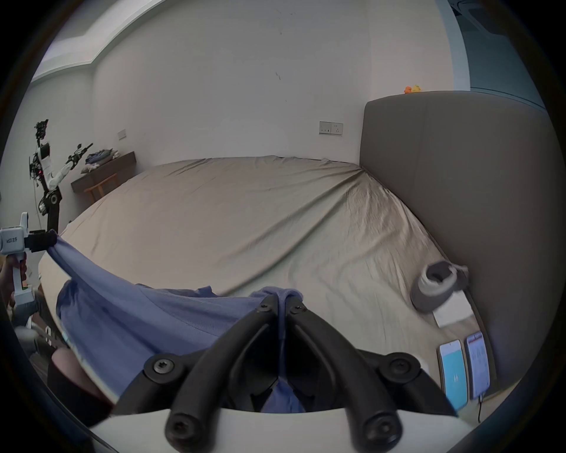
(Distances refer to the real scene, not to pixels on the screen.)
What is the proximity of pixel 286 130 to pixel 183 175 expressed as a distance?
801 mm

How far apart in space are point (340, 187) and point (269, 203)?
1.148ft

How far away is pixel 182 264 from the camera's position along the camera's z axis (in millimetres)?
358

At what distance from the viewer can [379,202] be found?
624 millimetres

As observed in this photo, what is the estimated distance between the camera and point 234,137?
117.3 cm

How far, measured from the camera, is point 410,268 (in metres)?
0.34

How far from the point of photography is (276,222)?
50.0 cm

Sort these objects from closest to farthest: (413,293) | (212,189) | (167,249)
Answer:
(413,293) → (167,249) → (212,189)

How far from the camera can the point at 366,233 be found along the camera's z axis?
1.500 ft

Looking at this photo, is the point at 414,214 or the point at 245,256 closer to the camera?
the point at 245,256

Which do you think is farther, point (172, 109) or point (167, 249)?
point (172, 109)

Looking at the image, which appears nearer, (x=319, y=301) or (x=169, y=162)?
(x=319, y=301)

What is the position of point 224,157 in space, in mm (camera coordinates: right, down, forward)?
(-494, -583, 1272)

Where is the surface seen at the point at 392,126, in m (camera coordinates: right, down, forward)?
(0.531, -0.488, 0.599)

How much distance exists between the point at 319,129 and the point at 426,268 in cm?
115.5

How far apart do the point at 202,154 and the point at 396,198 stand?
145.6 centimetres

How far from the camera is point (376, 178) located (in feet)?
2.81

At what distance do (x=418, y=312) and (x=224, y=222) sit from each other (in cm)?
56.4

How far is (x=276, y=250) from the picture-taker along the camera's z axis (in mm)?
402

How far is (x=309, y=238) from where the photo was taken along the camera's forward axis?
1.440 ft

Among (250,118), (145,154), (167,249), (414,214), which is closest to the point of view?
(167,249)

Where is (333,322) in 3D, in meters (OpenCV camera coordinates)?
(0.088, 0.165, 0.252)

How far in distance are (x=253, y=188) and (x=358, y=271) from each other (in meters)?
0.55
